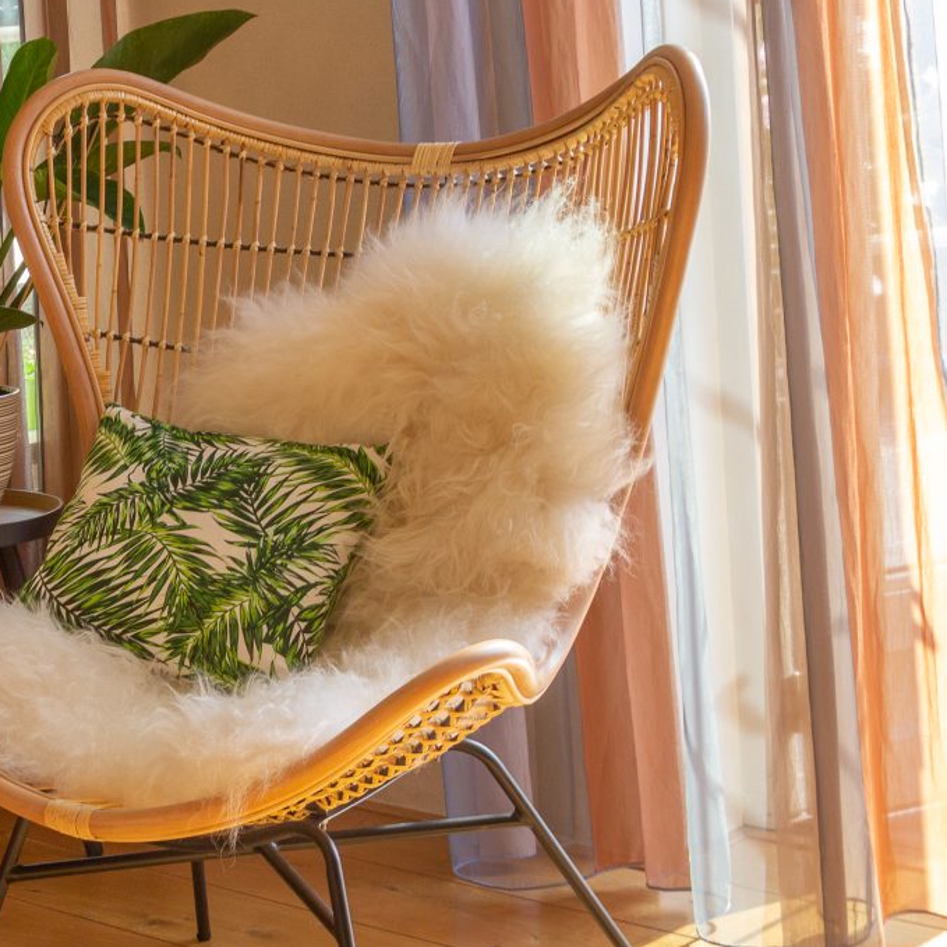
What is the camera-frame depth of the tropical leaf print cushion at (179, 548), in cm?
186.3
